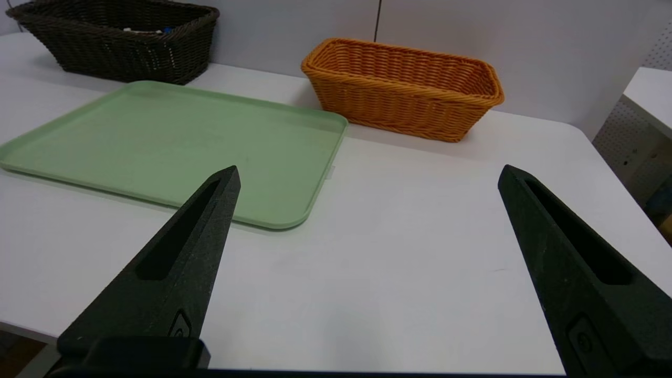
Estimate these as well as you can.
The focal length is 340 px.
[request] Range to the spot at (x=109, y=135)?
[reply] 45.1 centimeters
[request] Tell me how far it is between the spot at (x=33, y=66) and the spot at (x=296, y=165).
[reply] 55.6 centimeters
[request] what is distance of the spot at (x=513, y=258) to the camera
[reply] 34.2 centimeters
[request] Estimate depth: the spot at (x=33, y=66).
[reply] 60.5 centimeters
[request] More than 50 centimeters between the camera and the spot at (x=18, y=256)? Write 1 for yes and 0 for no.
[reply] 0
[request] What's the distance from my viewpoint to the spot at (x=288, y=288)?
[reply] 29.2 centimeters
